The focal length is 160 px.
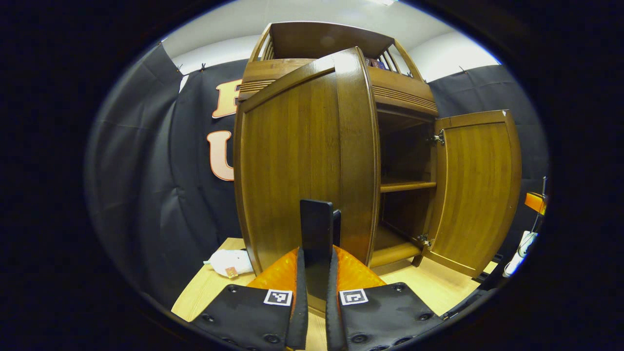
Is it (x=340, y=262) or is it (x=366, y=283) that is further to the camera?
(x=340, y=262)

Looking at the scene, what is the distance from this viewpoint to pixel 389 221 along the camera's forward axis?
670 millimetres

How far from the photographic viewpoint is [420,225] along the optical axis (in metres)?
0.441

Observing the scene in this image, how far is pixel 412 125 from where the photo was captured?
0.440 metres

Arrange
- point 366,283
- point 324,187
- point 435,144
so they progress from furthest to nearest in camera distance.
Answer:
point 435,144, point 324,187, point 366,283

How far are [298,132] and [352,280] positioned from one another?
198mm

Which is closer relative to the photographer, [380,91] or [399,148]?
[380,91]

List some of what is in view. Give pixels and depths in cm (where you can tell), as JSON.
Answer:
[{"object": "table", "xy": [438, 287]}, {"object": "shoe cabinet", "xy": [390, 97], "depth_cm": 32.0}]

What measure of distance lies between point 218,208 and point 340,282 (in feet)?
3.027

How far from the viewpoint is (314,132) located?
188 mm

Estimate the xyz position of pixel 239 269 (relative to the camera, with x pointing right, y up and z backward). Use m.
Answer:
(-0.253, -0.364, -0.417)

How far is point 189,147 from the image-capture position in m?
0.718

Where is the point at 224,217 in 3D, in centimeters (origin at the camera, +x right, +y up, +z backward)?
(-51.9, -26.6, -80.6)

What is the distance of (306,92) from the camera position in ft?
0.622

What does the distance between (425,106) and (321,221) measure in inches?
19.36

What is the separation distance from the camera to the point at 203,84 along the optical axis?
687mm

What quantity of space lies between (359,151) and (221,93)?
1.003 meters

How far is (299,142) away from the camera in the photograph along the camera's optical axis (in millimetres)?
205
